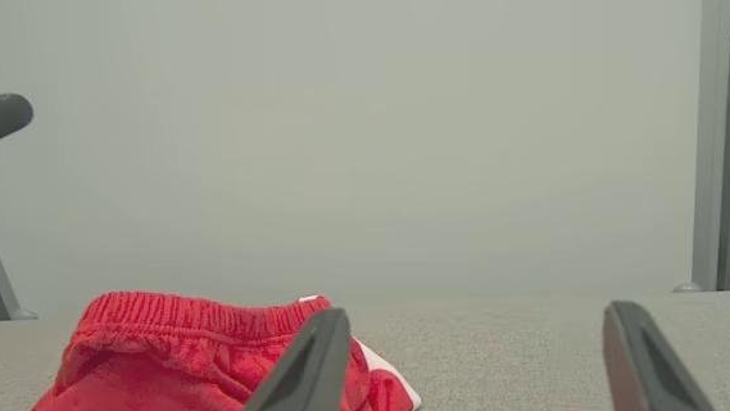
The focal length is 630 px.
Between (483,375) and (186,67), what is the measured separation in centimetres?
56.2

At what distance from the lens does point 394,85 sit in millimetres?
734

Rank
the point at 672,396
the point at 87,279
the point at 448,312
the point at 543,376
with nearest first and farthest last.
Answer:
the point at 672,396, the point at 543,376, the point at 448,312, the point at 87,279

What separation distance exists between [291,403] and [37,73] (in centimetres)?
86.3

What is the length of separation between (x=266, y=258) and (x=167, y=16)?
11.88 inches

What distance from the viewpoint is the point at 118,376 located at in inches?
9.67

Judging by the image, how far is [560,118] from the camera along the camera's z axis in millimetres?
695

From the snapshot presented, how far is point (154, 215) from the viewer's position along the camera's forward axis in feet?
2.834

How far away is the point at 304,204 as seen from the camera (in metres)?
0.805

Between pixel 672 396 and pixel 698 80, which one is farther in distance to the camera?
pixel 698 80

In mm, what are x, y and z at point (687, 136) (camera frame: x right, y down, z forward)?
(354, -78, 665)

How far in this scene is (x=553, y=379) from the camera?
355mm

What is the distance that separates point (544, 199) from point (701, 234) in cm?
18.8

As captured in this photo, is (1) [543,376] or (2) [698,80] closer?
(1) [543,376]

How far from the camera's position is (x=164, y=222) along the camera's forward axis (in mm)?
864

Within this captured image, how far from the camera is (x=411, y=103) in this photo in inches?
28.91

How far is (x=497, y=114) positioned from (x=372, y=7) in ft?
0.580

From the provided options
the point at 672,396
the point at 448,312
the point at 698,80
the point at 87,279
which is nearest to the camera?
the point at 672,396

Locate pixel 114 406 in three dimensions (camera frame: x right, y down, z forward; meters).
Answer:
(-0.091, 0.074, 0.243)

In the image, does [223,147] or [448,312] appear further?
[223,147]

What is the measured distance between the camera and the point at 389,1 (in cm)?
71.1

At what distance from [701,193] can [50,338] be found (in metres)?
0.659

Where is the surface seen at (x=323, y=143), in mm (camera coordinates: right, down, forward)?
(-46, -71, 775)
